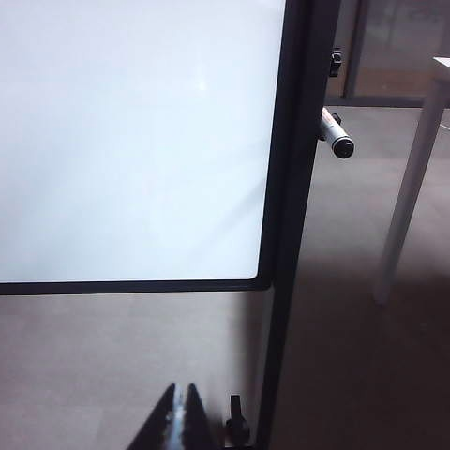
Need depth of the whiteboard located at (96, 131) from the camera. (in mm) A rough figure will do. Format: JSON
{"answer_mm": 358}
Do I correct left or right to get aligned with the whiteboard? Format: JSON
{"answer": "left"}
